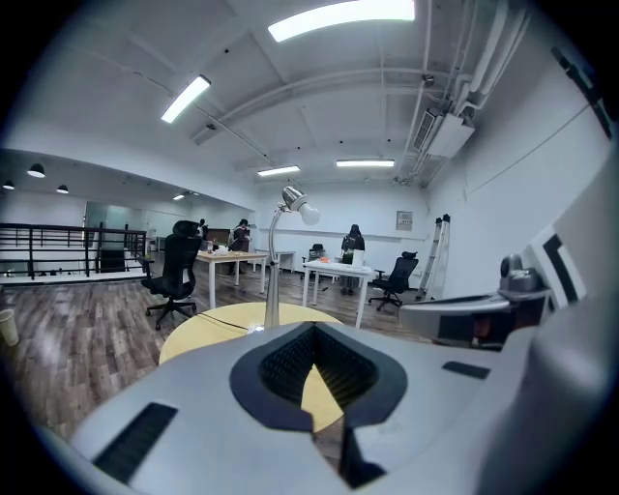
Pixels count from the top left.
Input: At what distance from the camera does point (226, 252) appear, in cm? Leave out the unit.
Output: 218
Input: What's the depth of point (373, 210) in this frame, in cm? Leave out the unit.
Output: 403
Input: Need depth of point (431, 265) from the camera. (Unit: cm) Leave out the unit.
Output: 279
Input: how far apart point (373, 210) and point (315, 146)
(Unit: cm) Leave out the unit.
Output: 238
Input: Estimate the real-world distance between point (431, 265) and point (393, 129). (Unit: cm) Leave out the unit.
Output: 305
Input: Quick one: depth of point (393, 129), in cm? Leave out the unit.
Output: 219
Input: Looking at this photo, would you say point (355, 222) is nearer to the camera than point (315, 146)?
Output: no
